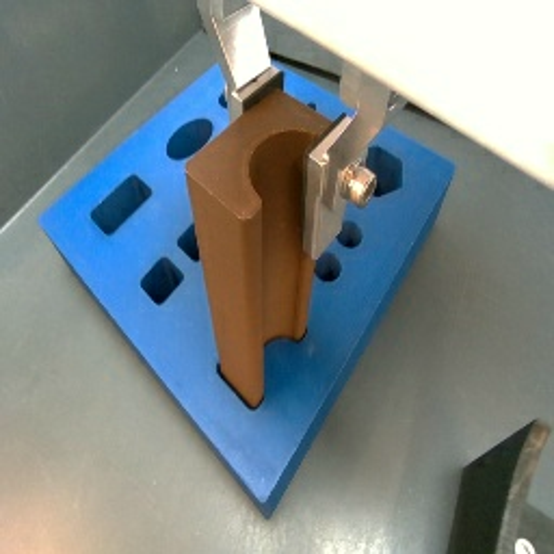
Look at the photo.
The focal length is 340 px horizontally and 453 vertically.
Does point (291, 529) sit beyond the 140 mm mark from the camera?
Yes.
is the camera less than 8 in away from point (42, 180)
No.
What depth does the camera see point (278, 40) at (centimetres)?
Around 40.4 cm.
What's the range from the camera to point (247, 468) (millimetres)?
Around 166 mm.
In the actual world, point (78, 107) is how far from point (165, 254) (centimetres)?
Around 21.7 cm.
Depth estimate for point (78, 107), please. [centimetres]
Around 35.1 cm.
